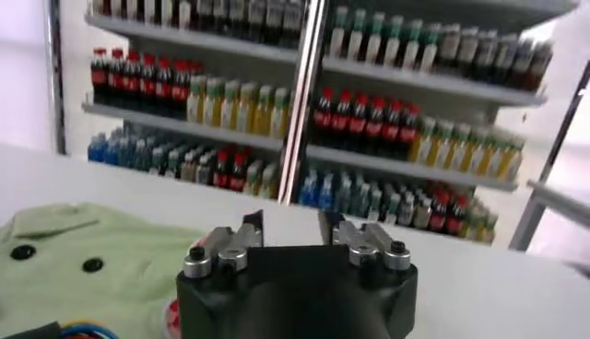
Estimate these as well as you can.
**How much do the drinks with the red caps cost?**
The photo doesn't show any readable prices, so I can't tell.

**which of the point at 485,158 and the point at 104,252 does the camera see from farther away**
The point at 485,158.

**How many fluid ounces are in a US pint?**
There are 16 US fluid ounces in one US pint.

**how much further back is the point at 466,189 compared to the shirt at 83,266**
About 4.1 feet.

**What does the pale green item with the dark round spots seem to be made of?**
Soft fabric

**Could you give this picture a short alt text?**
A robot gripper over a white surface with a green cloth, facing shelves lined with bottled drinks.

